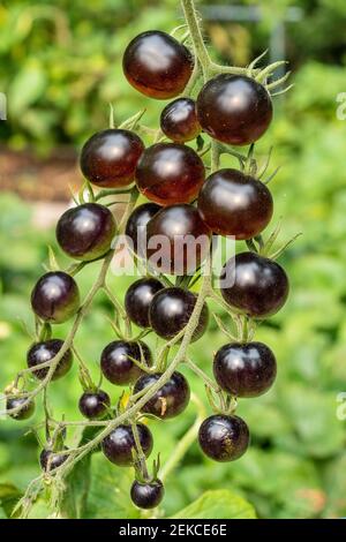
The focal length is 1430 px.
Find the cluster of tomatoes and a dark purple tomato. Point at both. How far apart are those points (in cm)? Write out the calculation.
Cluster of tomatoes: pixel (171, 218), depth: about 55.9 cm
Dark purple tomato: pixel (234, 108), depth: about 53.6 cm
Gap in the image plane: about 4.7 cm
Depth gap = 55.9 - 53.6 = 2.3 cm
Total distance = sqrt(gap in the image plane^2 + depth gap^2) = sqrt(4.7^2 + 2.3^2) = 5.2 cm
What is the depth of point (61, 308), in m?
0.605
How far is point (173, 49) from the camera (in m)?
0.582
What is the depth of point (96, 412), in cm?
62.7
